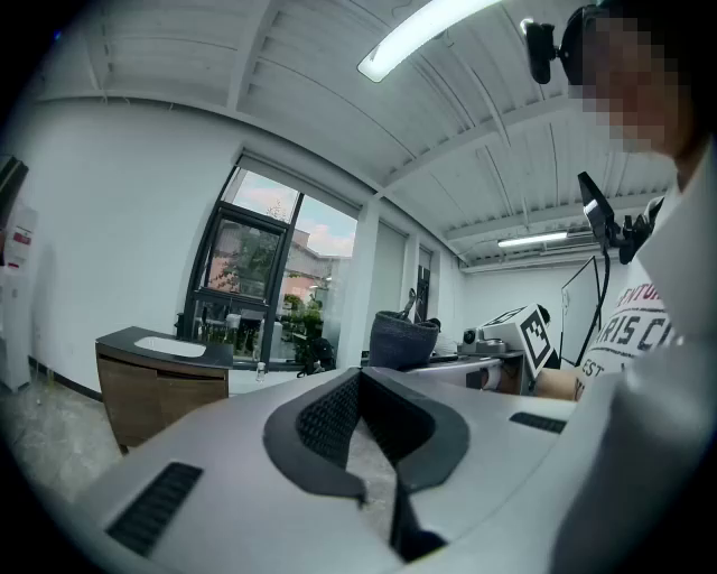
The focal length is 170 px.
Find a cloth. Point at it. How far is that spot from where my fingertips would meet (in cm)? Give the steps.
Where the fingertips would meet: pixel (370, 364), depth: about 11.0 cm
Cloth: pixel (401, 339), depth: about 13.2 cm
Ahead = object depth - fingertip depth = 13.2 - 11.0 = 2.2 cm
Right of the fingertips: about 2.7 cm
Down from the fingertips: about -1.0 cm
Straight-line distance = sqrt(ahead^2 + right^2 + down^2) = sqrt(2.2^2 + 2.7^2 + (-1.0)^2) = 3.6 cm
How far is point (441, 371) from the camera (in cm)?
12.7
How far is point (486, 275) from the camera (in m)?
3.187
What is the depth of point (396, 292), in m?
2.530
